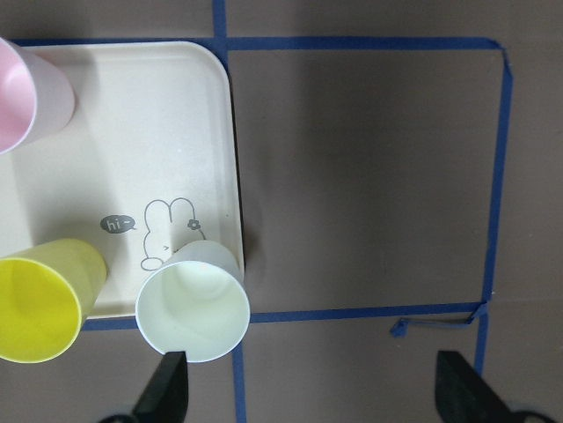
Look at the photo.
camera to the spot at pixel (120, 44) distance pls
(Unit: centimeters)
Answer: Approximately 30.2 cm.
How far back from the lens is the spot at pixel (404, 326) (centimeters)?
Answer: Approximately 37.5 cm.
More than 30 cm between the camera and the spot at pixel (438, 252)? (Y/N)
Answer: Y.
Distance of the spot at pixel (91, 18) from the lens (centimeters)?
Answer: Approximately 29.8 cm.
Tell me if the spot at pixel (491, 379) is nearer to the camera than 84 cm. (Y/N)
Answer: Y.
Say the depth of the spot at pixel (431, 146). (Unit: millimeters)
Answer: Approximately 336 mm.
